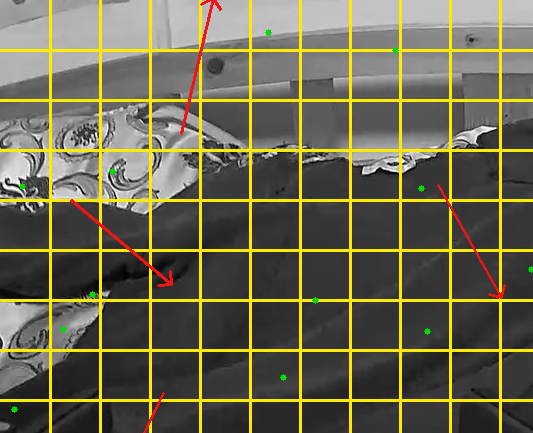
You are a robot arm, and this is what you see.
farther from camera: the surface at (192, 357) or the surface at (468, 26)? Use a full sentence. Of the two, the surface at (192, 357) and the surface at (468, 26), the farther is the surface at (468, 26).
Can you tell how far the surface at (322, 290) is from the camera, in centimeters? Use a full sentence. From the viewpoint of this photo, the surface at (322, 290) is 35.2 cm away.
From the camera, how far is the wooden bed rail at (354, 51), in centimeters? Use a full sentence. The wooden bed rail at (354, 51) has a depth from the camera of 57.3 cm.
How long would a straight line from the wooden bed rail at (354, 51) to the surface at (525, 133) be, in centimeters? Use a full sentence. The distance separating the wooden bed rail at (354, 51) and the surface at (525, 133) is roughly 21.0 cm.
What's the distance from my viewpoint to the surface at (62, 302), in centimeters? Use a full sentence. From the viewpoint of this photo, the surface at (62, 302) is 43.5 cm away.
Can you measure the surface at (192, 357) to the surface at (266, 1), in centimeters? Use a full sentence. distance from the surface at (192, 357) to the surface at (266, 1) is roughly 48.9 cm
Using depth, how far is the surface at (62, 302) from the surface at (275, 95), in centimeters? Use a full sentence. The distance from the surface at (62, 302) to the surface at (275, 95) is 33.7 cm.
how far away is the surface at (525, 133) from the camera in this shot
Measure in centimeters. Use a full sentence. Measured from the camera, the surface at (525, 133) is 44.8 cm away.
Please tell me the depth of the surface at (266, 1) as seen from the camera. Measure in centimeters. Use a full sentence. The surface at (266, 1) has a depth from the camera of 65.2 cm.
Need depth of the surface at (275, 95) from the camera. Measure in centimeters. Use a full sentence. The surface at (275, 95) appears at a camera distance of 62.7 cm.
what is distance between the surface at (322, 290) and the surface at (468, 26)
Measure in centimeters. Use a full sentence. Measured in 3D, the distance from the surface at (322, 290) to the surface at (468, 26) is 35.5 cm.
